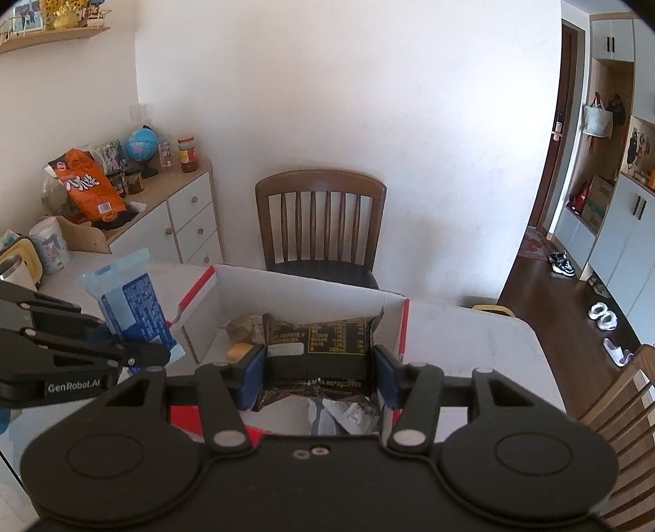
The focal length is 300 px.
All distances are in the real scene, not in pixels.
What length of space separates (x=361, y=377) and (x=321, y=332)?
2.6cm

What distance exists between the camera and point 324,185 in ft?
3.309

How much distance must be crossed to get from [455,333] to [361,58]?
861 mm

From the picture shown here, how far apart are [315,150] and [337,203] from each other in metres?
0.206

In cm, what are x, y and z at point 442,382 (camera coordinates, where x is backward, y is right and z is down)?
(-8.2, 3.6, 3.0)

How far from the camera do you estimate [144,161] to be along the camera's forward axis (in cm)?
101.1

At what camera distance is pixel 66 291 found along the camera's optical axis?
0.514 metres

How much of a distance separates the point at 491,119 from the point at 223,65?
0.945 metres

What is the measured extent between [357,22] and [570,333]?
198.8 cm

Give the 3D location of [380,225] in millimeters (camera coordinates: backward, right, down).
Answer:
(-1137, 229, -207)

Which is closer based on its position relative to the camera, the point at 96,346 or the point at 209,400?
the point at 209,400

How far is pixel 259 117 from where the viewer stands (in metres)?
0.957

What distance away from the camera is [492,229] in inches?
41.14

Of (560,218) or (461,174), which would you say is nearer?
(461,174)

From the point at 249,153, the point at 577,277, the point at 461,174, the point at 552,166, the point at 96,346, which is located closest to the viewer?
the point at 96,346

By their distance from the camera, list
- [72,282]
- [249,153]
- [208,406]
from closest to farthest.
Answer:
[208,406]
[72,282]
[249,153]

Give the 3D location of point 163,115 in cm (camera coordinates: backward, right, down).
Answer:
(-98.3, -63.8, -66.6)

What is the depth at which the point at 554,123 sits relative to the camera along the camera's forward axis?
5.957 feet

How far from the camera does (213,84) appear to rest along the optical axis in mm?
892

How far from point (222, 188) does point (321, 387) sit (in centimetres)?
118.3

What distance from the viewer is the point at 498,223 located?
1.021m

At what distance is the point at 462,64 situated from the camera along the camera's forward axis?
2.349 ft

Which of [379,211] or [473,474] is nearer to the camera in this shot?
[473,474]
